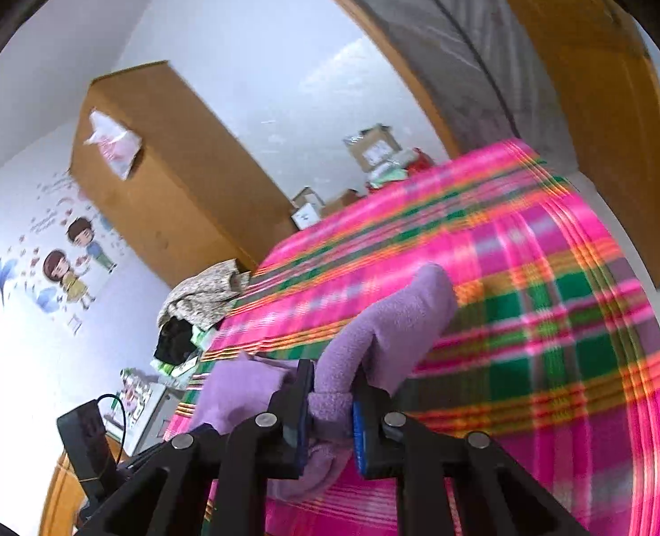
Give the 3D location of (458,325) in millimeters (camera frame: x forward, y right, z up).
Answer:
(242, 126, -53)

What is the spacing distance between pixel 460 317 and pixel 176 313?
3.756ft

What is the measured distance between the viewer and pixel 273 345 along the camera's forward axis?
1.410ft

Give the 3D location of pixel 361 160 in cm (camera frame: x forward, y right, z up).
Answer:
(125.3, 15.3, 52.4)

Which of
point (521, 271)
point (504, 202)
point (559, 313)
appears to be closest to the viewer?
point (559, 313)

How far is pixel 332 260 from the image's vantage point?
0.53m

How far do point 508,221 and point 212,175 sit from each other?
130.5 cm

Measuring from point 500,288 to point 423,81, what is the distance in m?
1.47

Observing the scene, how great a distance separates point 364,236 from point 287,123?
1144mm

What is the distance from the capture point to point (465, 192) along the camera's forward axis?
41.4 centimetres

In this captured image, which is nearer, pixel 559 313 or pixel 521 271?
pixel 559 313

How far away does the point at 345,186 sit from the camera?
1505 mm

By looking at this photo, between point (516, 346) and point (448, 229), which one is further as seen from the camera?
point (448, 229)

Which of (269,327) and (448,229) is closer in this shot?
(448,229)

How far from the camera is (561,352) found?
14.9 cm

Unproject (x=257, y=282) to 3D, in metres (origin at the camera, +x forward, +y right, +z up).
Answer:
(0.713, -0.194, -0.038)

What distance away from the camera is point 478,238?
0.31 m

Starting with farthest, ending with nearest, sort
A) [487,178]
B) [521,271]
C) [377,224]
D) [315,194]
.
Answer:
[315,194] → [377,224] → [487,178] → [521,271]

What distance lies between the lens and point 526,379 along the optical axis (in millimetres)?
158

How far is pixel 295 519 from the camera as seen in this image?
170 millimetres

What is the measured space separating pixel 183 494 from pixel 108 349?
1.76m

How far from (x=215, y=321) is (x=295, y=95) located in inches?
45.93

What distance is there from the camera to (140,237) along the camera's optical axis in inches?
53.92
